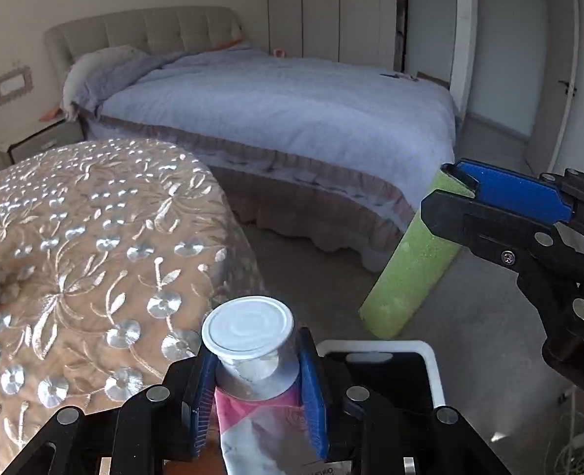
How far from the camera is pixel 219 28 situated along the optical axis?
2.222 meters

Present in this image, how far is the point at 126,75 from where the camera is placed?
130.6 cm

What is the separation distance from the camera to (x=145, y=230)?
24.7cm

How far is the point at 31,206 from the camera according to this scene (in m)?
0.290

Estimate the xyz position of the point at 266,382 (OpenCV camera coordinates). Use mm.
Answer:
(-7, 45, 87)

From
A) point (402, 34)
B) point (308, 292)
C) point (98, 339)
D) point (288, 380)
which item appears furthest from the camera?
point (402, 34)

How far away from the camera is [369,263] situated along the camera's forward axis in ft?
3.059

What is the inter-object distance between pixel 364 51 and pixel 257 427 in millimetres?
3382

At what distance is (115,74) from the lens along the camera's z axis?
1.267 m

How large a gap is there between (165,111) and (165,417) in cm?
119.6

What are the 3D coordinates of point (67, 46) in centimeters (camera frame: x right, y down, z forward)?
(-129.5, -122.9, 118.2)

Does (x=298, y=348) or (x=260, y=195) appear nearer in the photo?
(x=298, y=348)

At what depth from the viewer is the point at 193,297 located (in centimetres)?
18.6

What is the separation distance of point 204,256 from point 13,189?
0.418 metres

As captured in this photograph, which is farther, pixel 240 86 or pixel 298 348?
pixel 240 86

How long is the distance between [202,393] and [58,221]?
305 millimetres

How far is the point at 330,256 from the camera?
1017 mm

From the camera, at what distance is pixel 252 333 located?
86mm

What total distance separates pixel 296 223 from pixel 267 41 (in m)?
3.034

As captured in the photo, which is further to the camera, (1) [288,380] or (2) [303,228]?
(2) [303,228]

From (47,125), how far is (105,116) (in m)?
0.391

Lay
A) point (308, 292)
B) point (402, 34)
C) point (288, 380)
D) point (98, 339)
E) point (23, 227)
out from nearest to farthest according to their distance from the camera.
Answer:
point (288, 380) → point (98, 339) → point (23, 227) → point (308, 292) → point (402, 34)

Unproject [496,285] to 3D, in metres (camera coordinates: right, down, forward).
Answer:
(0.776, 0.156, 0.939)
